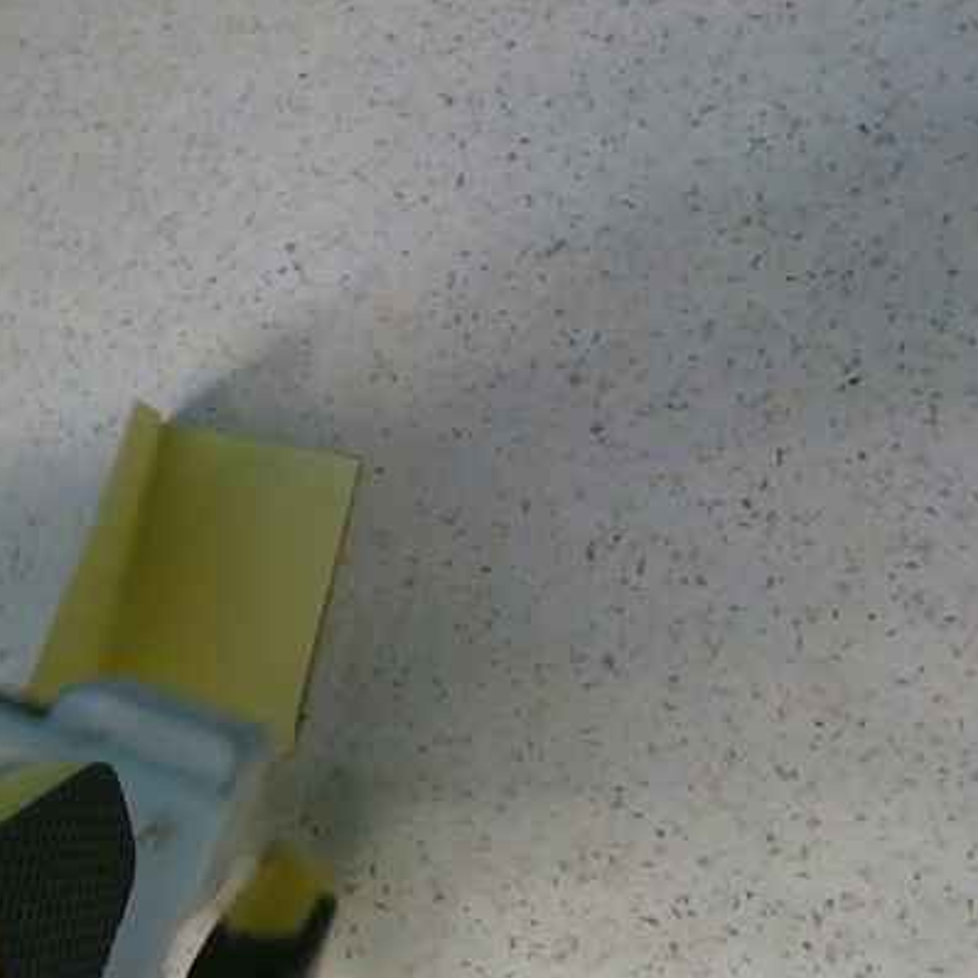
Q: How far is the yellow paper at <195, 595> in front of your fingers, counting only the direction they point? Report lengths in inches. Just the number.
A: 8.4
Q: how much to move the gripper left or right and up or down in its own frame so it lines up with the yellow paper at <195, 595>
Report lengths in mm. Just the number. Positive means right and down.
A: -136, 122
